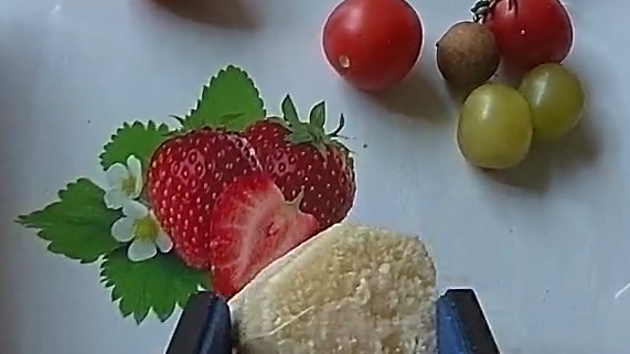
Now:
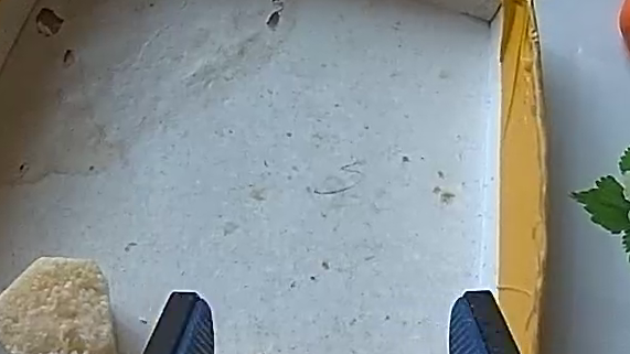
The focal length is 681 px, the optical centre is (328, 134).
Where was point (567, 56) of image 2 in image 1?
[33, 22]
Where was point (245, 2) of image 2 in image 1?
out of view
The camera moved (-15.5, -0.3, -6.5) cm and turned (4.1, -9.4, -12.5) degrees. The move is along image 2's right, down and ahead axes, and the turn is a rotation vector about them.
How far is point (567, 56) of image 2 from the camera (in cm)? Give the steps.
Match in image 1: (33, 22)
Lens distortion: too large to triangulate
Estimated depth ~ 28.1 cm
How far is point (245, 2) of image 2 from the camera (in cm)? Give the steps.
Match in image 1: out of view, so can't triangulate
Estimated depth ~ 25.6 cm
